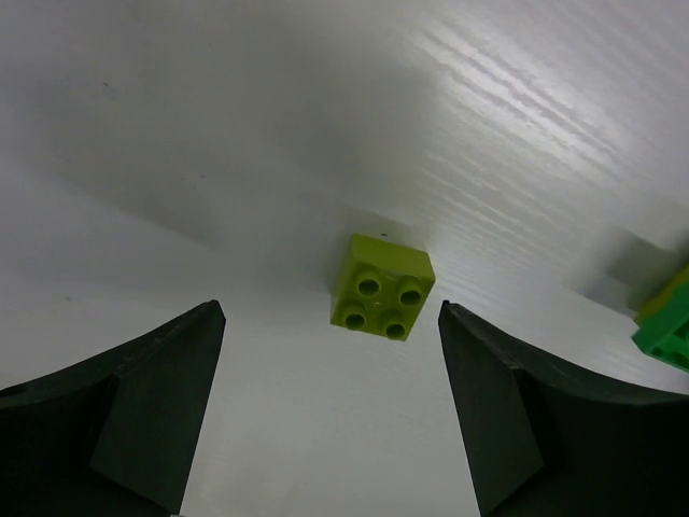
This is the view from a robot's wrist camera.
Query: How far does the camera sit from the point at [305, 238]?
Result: 16.4 centimeters
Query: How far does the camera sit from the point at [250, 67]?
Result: 13.3 centimeters
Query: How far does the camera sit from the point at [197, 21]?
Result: 12.6 centimeters
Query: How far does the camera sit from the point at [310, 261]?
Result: 16.9 centimeters
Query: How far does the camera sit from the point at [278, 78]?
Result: 13.4 centimeters
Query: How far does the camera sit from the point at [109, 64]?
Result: 13.2 centimeters
